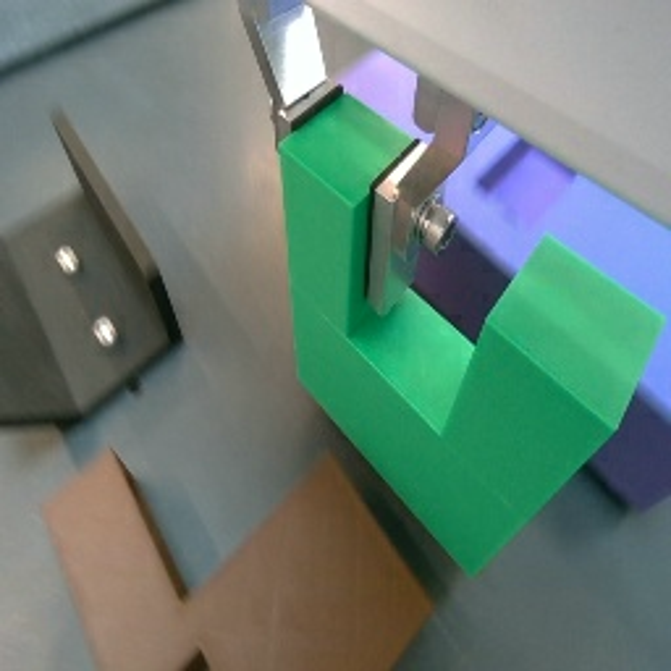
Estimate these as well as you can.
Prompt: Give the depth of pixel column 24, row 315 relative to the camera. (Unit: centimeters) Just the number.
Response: 22

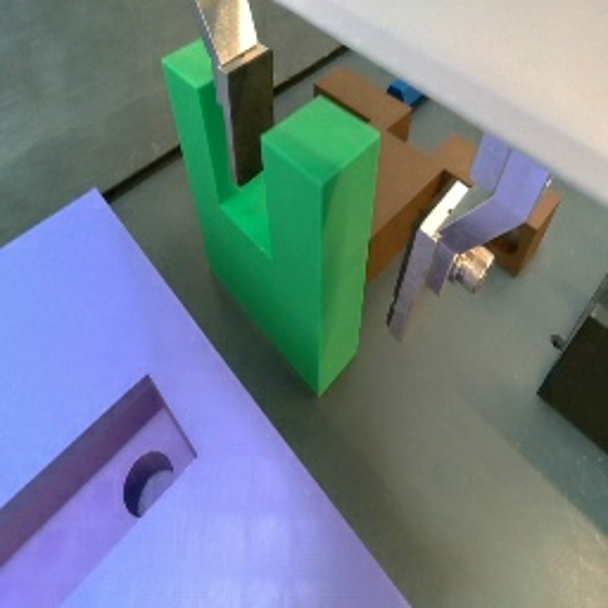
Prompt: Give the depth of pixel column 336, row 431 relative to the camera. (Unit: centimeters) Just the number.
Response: 18

